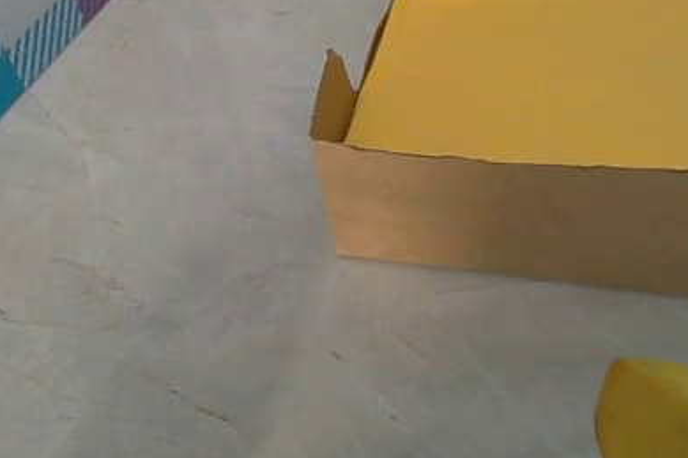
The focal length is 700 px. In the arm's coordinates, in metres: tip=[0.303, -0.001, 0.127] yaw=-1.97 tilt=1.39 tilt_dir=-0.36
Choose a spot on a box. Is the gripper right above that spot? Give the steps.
Box: at (572, 225)
Where the gripper would land: below the picture
Gap right in the picture ≈ 0.084 m
Gap up in the picture ≈ 0.095 m
Picture right, in the arm's axes = (cos(yaw), sin(yaw)) = (cos(-1.97), sin(-1.97)) = (-0.389, -0.921)
Picture up, in the arm's axes = (-sin(yaw), cos(yaw)) = (0.921, -0.389)
Move = gap right × picture right + gap up × picture up = 0.084 × (-0.389, -0.921) + 0.095 × (0.921, -0.389) = (0.055, -0.114) m
Goal = tip + move = (0.303, -0.001) + (0.055, -0.114) = (0.358, -0.115) m
Distance to move = √(0.055² + (-0.114)²) = 0.127 m
Lined up (within 0.02 m)? 0.127 ≥ 0.02, so no
